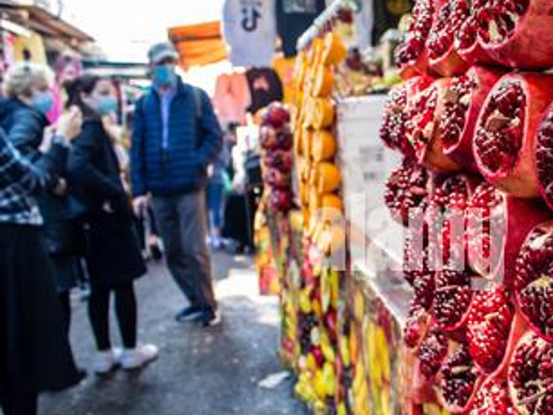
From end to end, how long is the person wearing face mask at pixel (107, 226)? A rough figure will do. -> approximately 5 ft
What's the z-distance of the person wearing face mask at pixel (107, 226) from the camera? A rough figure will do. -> approximately 16 ft
